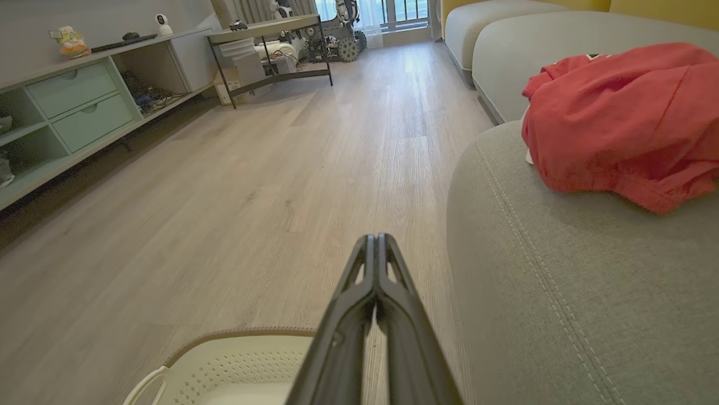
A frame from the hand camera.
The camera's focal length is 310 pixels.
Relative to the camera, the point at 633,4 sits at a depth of 113.9 cm.
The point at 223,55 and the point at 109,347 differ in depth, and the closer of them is the point at 109,347.
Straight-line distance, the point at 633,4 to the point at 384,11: 282.4 cm.
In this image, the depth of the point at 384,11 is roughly 346.9 cm.
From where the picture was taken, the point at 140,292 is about 84.8 cm away.
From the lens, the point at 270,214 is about 104.0 cm away.
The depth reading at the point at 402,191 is 100.8 cm.
